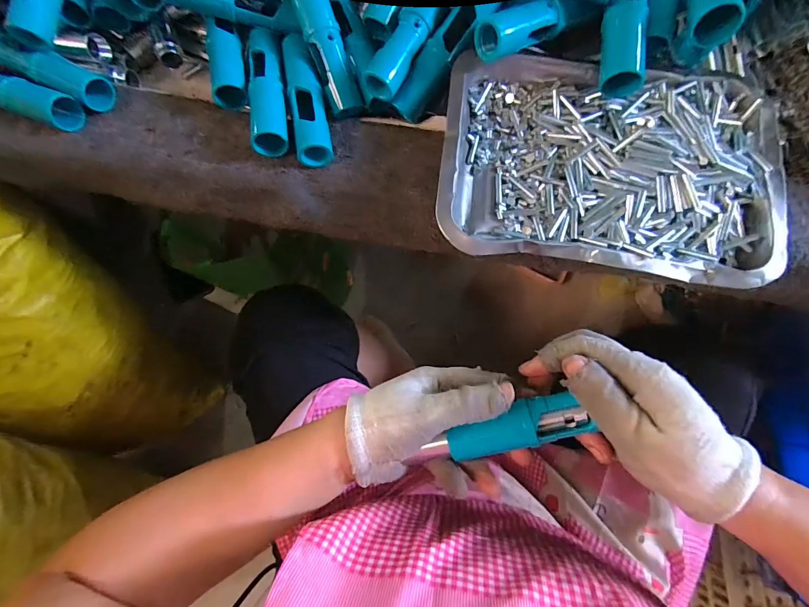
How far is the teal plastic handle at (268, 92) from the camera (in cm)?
32.6
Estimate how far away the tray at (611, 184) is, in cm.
29.8
